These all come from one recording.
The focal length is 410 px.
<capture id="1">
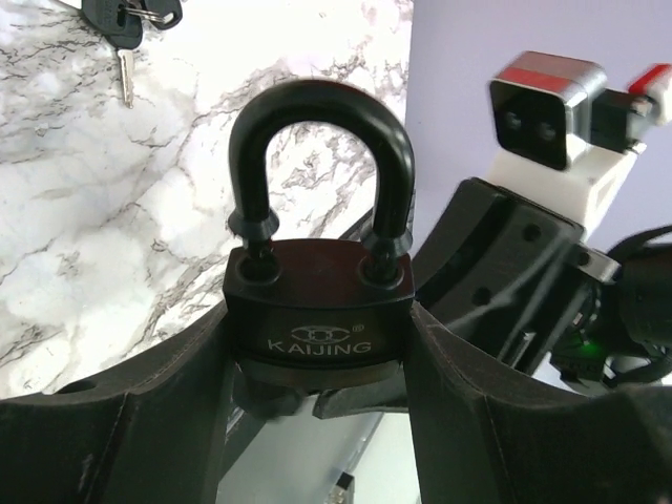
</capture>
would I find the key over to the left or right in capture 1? left
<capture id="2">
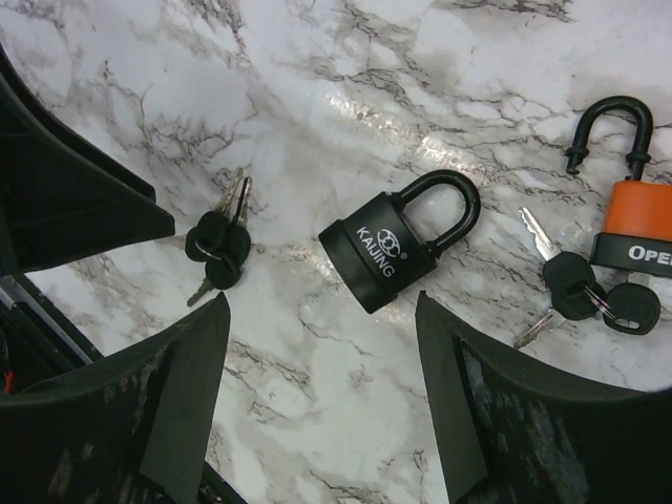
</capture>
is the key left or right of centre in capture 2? right
